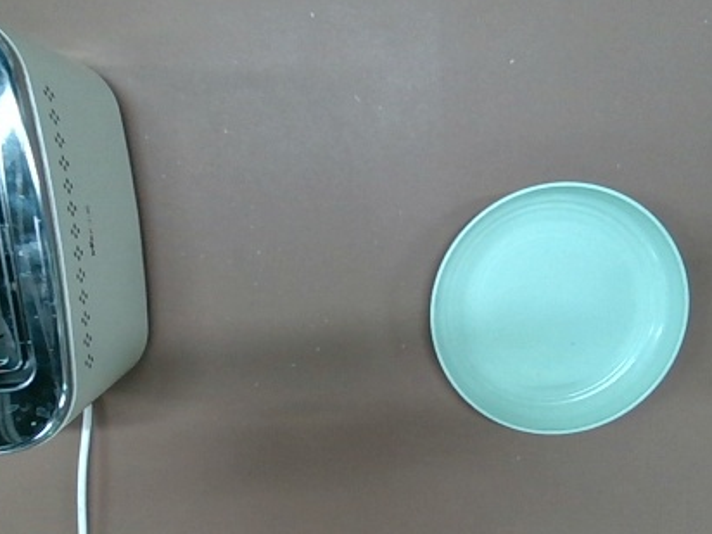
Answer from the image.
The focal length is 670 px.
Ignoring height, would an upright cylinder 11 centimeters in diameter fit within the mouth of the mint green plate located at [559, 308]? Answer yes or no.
Yes
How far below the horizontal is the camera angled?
Approximately 83°
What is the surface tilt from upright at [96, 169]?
Approximately 0°
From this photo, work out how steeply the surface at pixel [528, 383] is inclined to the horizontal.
Approximately 7°
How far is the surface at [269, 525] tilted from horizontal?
Approximately 0°
